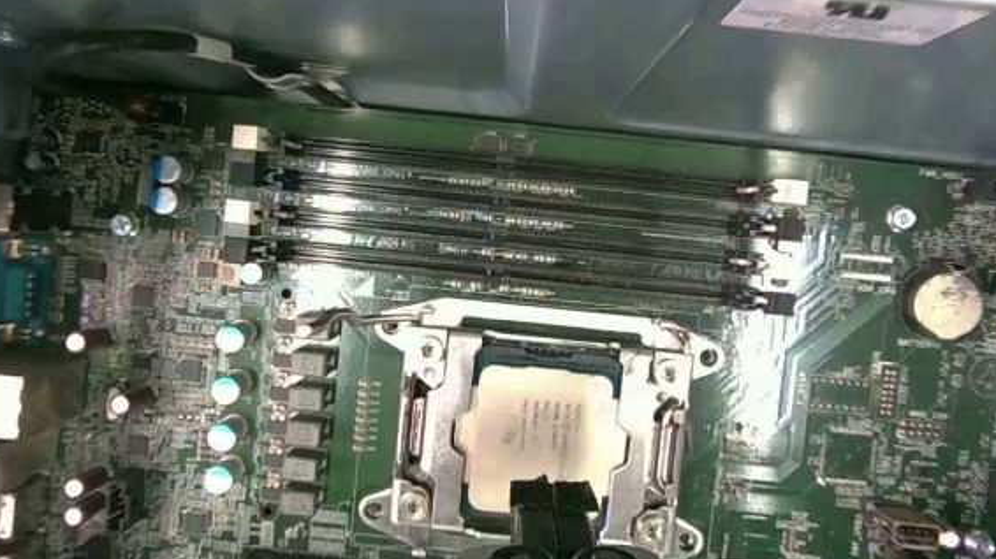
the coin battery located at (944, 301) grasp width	0.9 inches
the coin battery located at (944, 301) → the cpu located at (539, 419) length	4.8 inches
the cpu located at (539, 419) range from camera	7.9 inches
